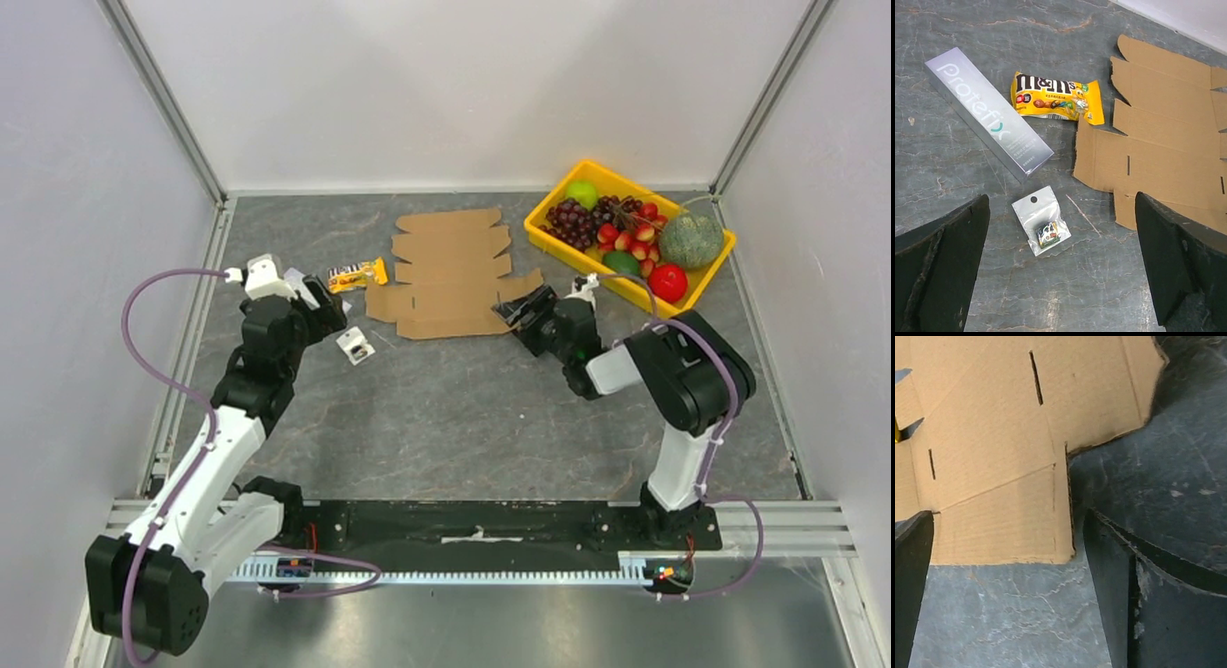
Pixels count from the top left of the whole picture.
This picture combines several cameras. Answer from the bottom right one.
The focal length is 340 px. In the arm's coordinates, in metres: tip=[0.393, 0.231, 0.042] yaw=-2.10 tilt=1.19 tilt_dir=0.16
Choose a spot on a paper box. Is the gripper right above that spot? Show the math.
Paper box: pixel (998, 400)
Where the gripper would land: (1058, 514)
Gap right in the image ≈ -0.062 m
Gap up in the image ≈ 0.062 m
Image right, in the arm's axes = (cos(yaw), sin(yaw)) = (cos(-2.10), sin(-2.10)) = (-0.505, -0.863)
Image up, in the arm's axes = (-sin(yaw), cos(yaw)) = (0.863, -0.505)
Move = gap right · image right + gap up · image up = -0.062 · (-0.505, -0.863) + 0.062 · (0.863, -0.505) = (0.085, 0.022) m
New position = tip + move = (0.393, 0.231) + (0.085, 0.022) = (0.478, 0.253) m
Length of the move = √(0.085² + 0.022²) = 0.088 m
Lined up (within 0.02 m)? 0.088 ≥ 0.02, so no
